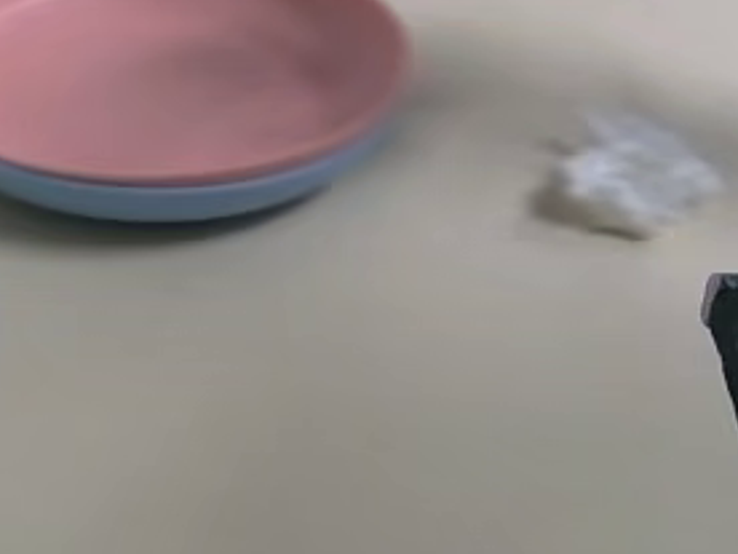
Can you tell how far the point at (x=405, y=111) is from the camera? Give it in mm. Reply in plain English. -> Around 431mm.
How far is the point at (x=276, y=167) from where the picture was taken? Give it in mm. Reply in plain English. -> About 338mm.
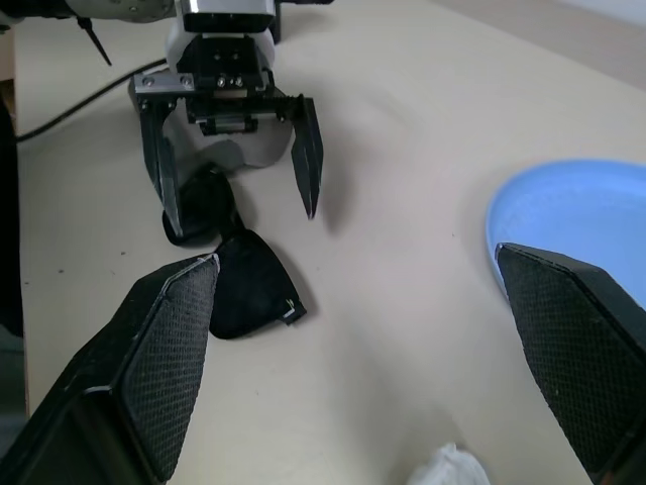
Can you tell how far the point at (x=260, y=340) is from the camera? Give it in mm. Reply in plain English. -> Around 225mm.
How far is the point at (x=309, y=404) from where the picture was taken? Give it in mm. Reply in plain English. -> About 202mm.
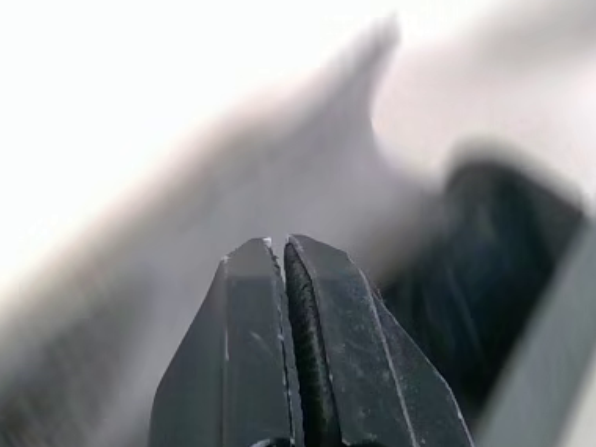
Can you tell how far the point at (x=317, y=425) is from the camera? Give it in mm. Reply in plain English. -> Around 62mm.
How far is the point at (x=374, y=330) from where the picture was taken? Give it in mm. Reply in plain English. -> About 72mm.
